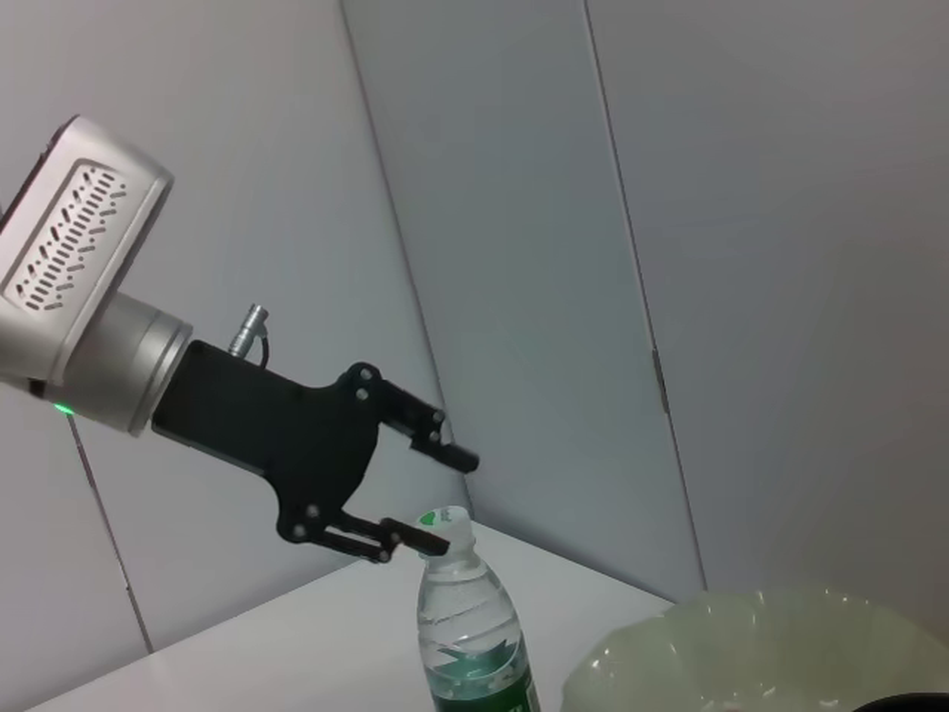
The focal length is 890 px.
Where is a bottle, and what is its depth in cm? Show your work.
Location: (470, 631)
Endpoints: (418, 625), (512, 604)
Size in the image = sqrt((512 - 418)**2 + (625 - 604)**2) = 96 px
Actual size ~ 5.4 cm
Distance = focal length * actual size / size in the image = 890 * 5.4 / 96 = 50.1 cm
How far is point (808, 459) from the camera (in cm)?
53.1
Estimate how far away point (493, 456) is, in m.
0.907
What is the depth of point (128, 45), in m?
0.793
